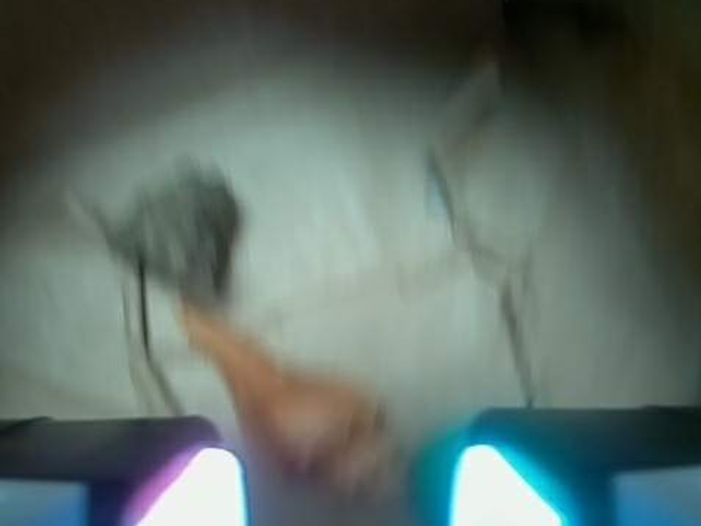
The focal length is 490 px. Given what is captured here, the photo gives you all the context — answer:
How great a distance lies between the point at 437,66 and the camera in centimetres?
16.0

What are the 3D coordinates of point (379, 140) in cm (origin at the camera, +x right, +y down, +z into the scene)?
(0.9, -3.9, 15.5)

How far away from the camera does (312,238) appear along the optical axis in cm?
14.9

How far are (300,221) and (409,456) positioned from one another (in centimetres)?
7.7

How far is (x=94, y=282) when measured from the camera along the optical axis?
0.471ft

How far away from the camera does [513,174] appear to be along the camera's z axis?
0.155 metres

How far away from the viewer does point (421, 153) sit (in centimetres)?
15.5

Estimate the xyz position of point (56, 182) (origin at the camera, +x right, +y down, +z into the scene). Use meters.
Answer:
(-0.093, -0.026, 0.147)

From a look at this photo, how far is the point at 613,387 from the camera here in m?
0.146

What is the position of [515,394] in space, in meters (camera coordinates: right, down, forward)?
(0.049, 0.039, 0.144)

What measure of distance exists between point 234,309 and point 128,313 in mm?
32

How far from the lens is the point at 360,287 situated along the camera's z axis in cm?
14.7

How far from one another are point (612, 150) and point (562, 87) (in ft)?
0.086

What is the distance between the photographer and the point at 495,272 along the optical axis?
0.150 meters

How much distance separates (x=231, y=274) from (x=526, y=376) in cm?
9.4

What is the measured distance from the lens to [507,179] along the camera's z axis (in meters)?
0.155

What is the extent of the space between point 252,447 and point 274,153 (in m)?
0.090

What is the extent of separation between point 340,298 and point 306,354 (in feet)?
0.064
